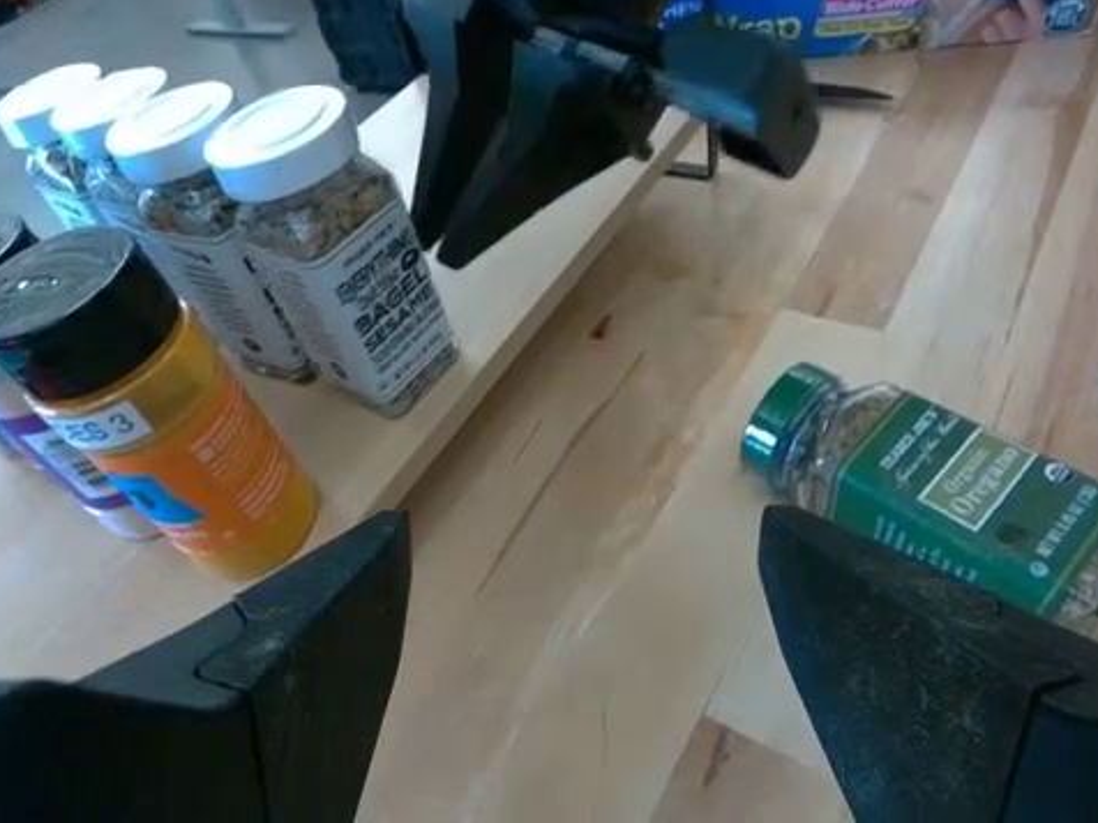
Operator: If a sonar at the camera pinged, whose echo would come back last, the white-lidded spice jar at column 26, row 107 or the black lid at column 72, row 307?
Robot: The white-lidded spice jar.
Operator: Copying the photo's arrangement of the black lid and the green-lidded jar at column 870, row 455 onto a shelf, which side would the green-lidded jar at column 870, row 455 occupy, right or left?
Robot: Right.
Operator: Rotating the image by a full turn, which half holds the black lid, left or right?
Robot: Left.
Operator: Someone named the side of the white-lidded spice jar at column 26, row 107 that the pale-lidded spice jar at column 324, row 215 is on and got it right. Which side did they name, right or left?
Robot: Right.
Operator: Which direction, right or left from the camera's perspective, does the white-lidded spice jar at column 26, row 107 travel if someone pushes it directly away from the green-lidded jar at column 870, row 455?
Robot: Left.
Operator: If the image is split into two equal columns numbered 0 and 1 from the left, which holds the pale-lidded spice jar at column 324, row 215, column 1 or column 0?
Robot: Column 0.
